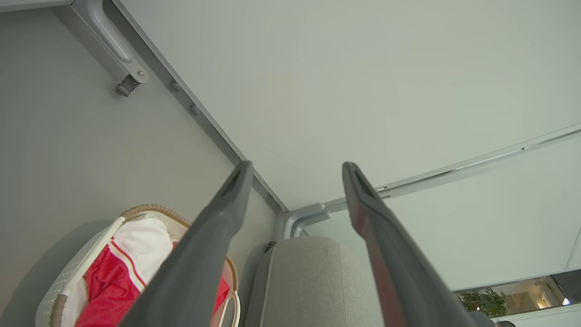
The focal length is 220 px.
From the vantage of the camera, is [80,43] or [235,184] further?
[80,43]

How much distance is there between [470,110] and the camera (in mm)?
633

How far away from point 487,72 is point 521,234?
0.862 m

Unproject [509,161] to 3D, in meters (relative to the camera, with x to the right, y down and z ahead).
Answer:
(0.742, 0.017, 0.722)

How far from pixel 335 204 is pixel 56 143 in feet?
2.812

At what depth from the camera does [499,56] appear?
1.753 ft

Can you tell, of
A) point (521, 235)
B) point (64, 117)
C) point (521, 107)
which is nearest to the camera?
point (64, 117)

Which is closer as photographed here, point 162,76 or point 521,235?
point 162,76

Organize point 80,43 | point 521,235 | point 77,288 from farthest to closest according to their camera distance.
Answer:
point 521,235 → point 80,43 → point 77,288

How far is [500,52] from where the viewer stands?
0.528 m

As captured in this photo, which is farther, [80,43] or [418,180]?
[418,180]

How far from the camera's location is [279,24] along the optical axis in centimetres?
54.4

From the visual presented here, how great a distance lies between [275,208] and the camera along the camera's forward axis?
1.025m

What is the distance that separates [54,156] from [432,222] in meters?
1.225

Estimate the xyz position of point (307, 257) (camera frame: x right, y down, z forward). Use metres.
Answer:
(0.050, 0.291, 0.639)

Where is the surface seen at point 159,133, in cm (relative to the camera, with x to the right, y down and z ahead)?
(-36.6, -6.6, 61.5)

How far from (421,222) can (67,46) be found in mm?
1288

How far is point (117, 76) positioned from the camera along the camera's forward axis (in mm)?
549

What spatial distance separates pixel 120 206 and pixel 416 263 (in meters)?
0.575

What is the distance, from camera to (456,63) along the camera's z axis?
55.8 centimetres

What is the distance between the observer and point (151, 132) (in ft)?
1.945

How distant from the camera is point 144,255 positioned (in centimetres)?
36.8

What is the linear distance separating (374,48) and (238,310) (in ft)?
2.234
